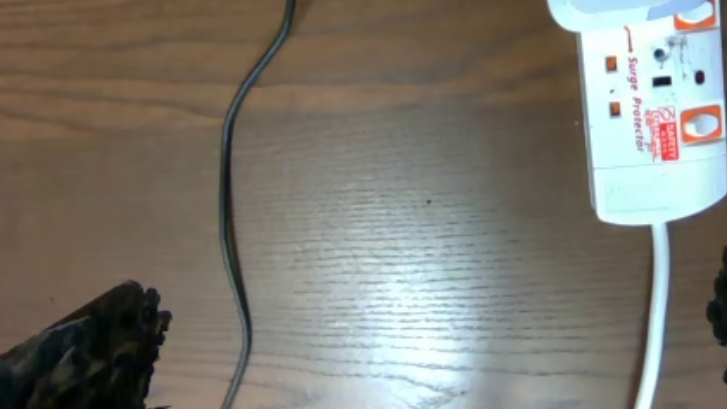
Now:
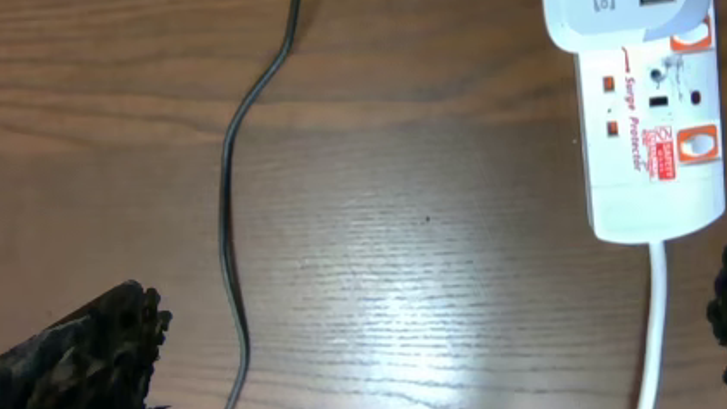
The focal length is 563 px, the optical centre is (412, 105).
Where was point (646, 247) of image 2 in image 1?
[649, 229]
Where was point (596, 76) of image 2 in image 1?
[599, 56]
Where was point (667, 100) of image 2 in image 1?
[670, 80]
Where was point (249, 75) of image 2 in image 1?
[247, 58]
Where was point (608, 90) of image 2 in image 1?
[611, 70]
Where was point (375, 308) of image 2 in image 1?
[376, 291]
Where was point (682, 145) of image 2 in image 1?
[686, 126]
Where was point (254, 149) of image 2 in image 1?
[254, 133]
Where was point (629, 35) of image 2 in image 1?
[632, 13]
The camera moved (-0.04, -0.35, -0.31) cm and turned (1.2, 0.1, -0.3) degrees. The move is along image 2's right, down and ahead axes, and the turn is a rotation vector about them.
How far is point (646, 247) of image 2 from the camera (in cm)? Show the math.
Match in image 1: (649, 229)
Lens distortion: small
Corrected for the turn = (649, 229) rotated by (-1.2, -0.1, 0.3) degrees = (648, 243)
Parallax in y = 243 - 247 = -4 px, too small to triangulate
Estimated depth ≈ 30.3 cm
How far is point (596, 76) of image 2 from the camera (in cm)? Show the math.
Match in image 1: (599, 56)
Lens distortion: small
Corrected for the turn = (599, 56) rotated by (-1.2, -0.1, 0.3) degrees = (598, 69)
Parallax in y = 69 - 76 = -7 px, too small to triangulate
Estimated depth ≈ 27.1 cm
